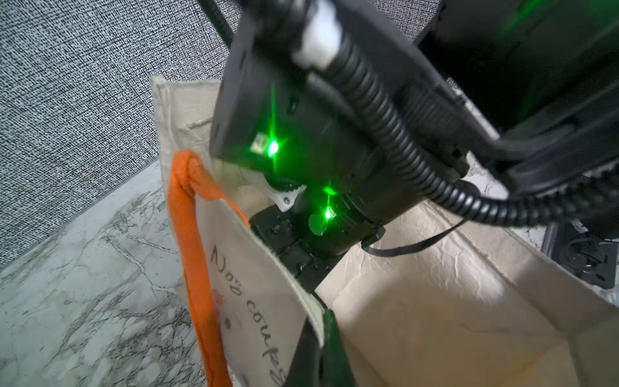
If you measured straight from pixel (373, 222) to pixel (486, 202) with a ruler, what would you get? 4.8 cm
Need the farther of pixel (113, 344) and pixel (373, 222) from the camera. pixel (113, 344)
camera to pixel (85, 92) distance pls 38.1 cm
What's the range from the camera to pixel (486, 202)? 7.4 cm
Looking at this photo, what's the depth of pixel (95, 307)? 33.3 cm
